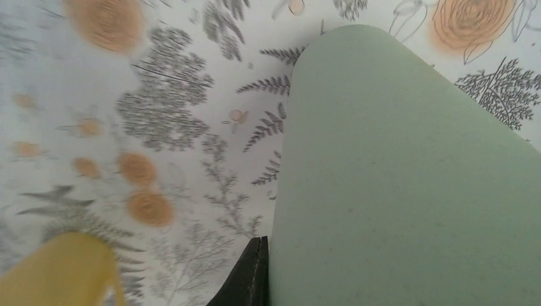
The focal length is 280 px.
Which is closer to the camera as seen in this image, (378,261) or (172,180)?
(378,261)

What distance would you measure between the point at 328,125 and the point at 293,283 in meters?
0.044

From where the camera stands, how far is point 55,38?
15.8cm

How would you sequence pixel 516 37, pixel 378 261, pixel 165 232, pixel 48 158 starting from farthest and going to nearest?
1. pixel 165 232
2. pixel 48 158
3. pixel 516 37
4. pixel 378 261

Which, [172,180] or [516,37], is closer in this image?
[516,37]

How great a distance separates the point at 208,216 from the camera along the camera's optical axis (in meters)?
0.228

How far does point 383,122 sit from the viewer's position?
0.070 m

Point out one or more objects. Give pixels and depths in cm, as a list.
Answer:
- yellow mug (64, 271): 21.1 cm
- mint green mug (408, 179): 5.4 cm

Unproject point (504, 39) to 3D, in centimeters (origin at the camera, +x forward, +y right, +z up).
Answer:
(14.8, 12.6, 6.1)

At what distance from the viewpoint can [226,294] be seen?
0.058m

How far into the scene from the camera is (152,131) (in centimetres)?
18.8

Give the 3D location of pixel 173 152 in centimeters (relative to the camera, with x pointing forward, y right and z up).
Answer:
(19.7, -7.0, 0.0)

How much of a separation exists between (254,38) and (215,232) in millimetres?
162

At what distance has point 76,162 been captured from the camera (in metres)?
0.205

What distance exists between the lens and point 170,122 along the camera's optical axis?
0.184 metres

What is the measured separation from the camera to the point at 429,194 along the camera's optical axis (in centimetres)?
5.1

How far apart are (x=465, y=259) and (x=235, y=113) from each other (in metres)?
0.152

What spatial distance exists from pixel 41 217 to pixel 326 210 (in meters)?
0.283
